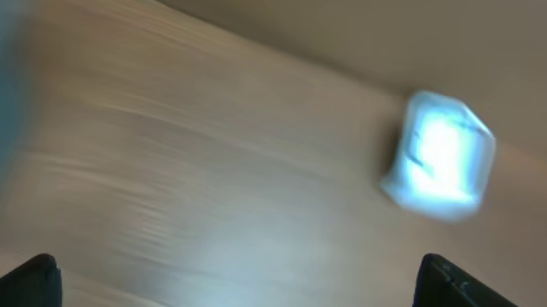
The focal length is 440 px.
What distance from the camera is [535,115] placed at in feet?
2.120

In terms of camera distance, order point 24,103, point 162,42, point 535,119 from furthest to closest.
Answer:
point 535,119 > point 162,42 > point 24,103

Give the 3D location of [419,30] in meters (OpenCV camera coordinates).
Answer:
(0.180, -0.154, 0.554)

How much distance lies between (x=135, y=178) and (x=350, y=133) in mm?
304

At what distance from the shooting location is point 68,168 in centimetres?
51.0

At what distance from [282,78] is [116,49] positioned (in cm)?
23.6

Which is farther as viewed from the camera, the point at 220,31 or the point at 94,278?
the point at 220,31

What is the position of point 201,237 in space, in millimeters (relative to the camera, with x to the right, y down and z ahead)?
(-88, 101, 532)

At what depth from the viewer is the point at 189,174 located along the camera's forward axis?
55.0 centimetres

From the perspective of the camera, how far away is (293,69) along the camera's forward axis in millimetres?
642

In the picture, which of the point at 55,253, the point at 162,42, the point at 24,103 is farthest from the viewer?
the point at 162,42

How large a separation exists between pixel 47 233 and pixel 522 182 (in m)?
0.661

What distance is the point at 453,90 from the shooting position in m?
0.641

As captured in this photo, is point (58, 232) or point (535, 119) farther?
point (535, 119)

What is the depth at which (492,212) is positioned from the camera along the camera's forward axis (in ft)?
2.165

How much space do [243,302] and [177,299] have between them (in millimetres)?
77

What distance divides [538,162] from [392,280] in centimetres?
32.1

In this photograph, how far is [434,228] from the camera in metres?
0.626

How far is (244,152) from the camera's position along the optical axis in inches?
22.85

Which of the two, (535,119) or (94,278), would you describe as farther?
(535,119)

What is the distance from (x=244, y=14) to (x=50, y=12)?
0.269 m

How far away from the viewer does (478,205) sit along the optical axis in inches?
25.85

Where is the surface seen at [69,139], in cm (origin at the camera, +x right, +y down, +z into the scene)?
(-25.3, -1.7, 52.1)
